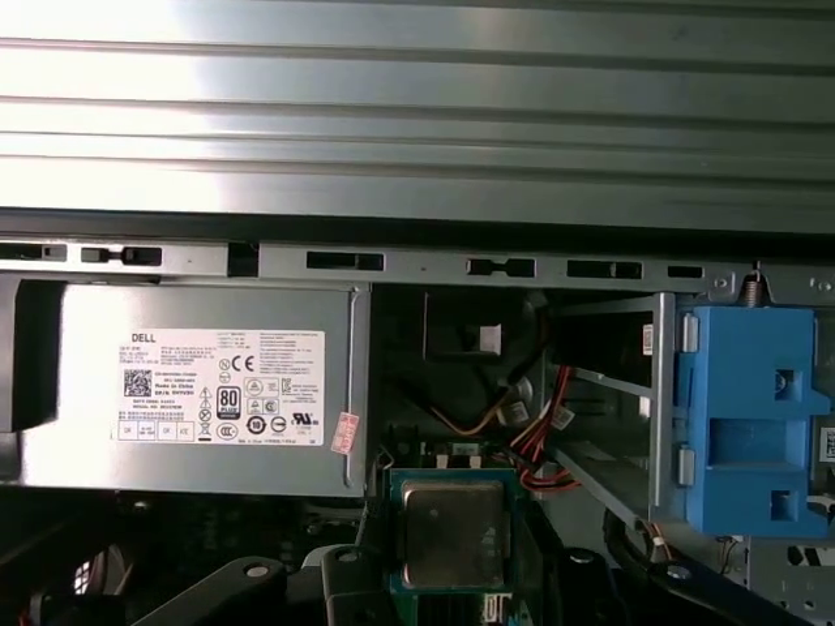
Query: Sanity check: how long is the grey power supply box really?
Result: 114 mm.
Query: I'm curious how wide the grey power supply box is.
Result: 76 mm.
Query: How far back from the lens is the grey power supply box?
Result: 190 mm.
